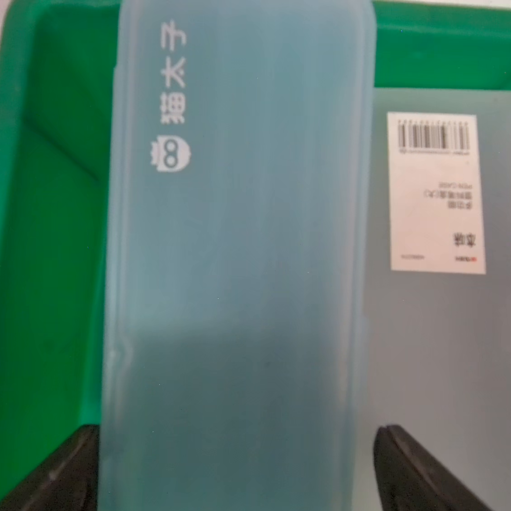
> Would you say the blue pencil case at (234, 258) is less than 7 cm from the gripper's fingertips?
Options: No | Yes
Yes
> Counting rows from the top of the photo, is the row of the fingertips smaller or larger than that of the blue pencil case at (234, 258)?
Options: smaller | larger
larger
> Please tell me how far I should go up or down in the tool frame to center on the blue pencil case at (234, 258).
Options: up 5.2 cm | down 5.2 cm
up 5.2 cm
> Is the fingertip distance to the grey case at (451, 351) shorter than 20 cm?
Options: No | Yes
Yes
